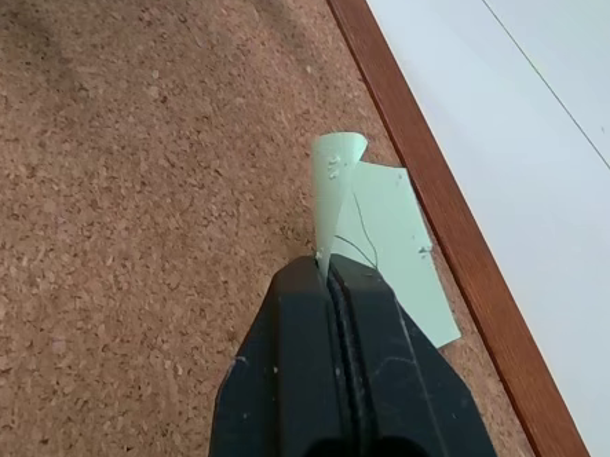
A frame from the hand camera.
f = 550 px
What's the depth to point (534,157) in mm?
226
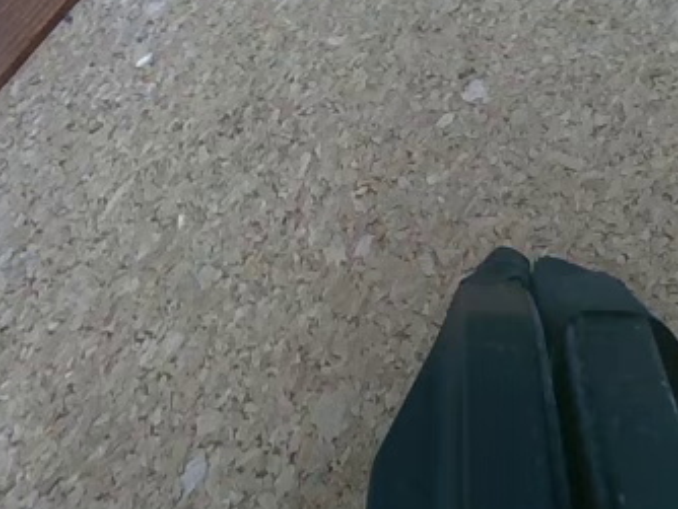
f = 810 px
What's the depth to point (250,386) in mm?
107
